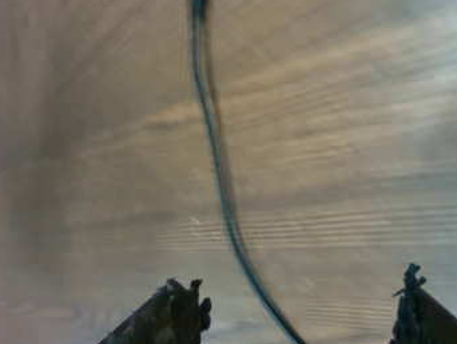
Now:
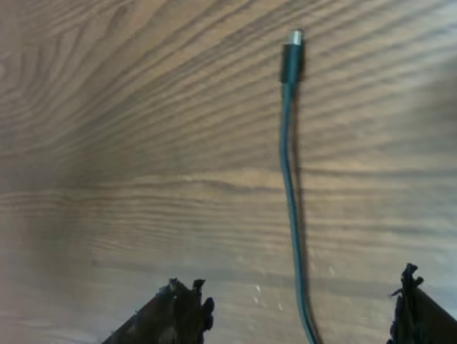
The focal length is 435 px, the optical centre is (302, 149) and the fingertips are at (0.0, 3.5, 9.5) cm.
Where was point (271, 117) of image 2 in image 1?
[186, 51]
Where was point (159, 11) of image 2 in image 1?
out of view
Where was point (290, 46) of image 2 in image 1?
out of view
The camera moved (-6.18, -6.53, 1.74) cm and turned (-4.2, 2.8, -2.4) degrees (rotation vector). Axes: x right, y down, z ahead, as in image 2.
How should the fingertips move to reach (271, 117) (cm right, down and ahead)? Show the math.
In image 1: (186, 51)
Lens distortion: small
With the camera's turn undone = (186, 51) rotated by (4.2, -2.8, 2.4) degrees = (165, 10)
Parallax in y = 10 - 117 = -107 px
Pixels from centre = 10 - 149 = -139 px
Depth = (focal length × move down - pixels from centre × move ahead) / parallax = (435 × (-6.53) - (-139) × 1.74) / (-107) = (-2840.55 - (-241.86)) / (-107) = -2598.69 / (-107) = 24.3 cm
Right of the camera = (x - centre x) × depth / focal length = (271 - 302) × 24.3 / 435 = -1.7 cm
Down from the camera = (y - centre y) × depth / focal length = (117 - 149) × 24.3 / 435 = -1.8 cm
From the fingertips = (right, down, depth) - fingertips = (-1.7, -1.8, 24.3) - (0.0, 3.5, 9.5) = (-1.7, -5.3, 14.8) cm
Is that point where the fingertips would close? no
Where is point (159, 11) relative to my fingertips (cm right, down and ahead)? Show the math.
In image 1: out of view, so can't triangulate
Estimated depth ≈ 27.0 cm
Right of the camera = (x - centre x) × depth / focal length = (159 - 302) × 27.0 / 435 = -8.9 cm
Down from the camera = (y - centre y) × depth / focal length = (11 - 149) × 27.0 / 435 = -8.6 cm
From the fingertips = (right, down, depth) - fingertips = (-8.9, -8.6, 27.0) - (0.0, 3.5, 9.5) = (-8.9, -12.1, 17.5) cm
Is that point where the fingertips would close? no
